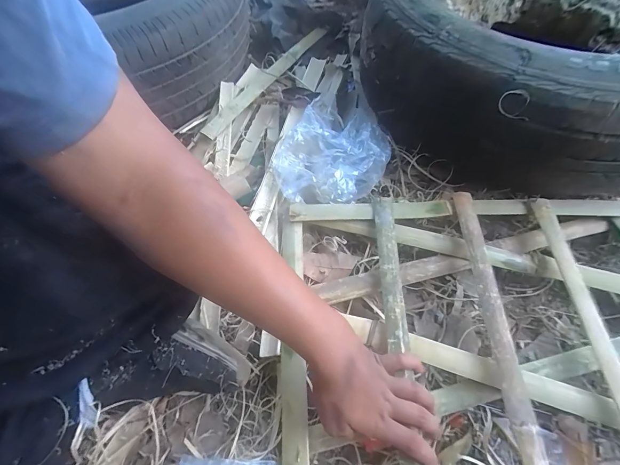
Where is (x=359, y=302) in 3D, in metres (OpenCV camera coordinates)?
(0.067, 0.094, 0.427)

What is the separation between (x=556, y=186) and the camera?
467 millimetres

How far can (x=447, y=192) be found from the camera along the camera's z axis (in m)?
0.510

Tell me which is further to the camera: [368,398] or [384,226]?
[384,226]

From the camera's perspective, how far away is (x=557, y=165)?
1.426ft

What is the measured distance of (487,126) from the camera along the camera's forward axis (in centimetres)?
42.9

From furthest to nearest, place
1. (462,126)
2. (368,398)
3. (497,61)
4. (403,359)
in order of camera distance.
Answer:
(462,126)
(497,61)
(403,359)
(368,398)

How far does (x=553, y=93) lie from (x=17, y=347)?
0.604 meters

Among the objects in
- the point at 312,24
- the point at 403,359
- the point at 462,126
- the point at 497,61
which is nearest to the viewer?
the point at 403,359

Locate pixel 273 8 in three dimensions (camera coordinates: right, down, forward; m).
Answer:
(-0.081, -0.506, 0.721)

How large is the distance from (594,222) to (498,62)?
0.285m

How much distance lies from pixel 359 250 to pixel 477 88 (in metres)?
0.271

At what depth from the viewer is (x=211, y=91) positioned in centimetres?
60.8

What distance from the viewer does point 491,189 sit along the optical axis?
50.7 centimetres

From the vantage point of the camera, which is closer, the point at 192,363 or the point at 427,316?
the point at 192,363

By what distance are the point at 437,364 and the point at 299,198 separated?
0.285 m

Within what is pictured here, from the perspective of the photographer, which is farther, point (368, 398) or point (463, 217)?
point (463, 217)

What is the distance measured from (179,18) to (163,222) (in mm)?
435

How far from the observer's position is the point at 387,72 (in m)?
0.492

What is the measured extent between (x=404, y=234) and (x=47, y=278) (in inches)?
15.83

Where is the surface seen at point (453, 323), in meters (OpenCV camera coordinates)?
(0.182, 0.116, 0.407)

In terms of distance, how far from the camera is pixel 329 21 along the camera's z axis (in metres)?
0.784

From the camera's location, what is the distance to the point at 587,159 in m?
0.415
